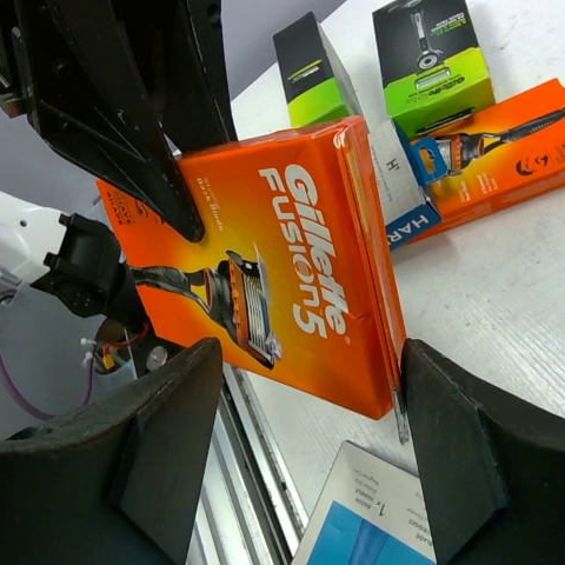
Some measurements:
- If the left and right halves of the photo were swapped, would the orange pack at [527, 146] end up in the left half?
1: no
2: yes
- 2
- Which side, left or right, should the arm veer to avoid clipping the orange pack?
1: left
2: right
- 1
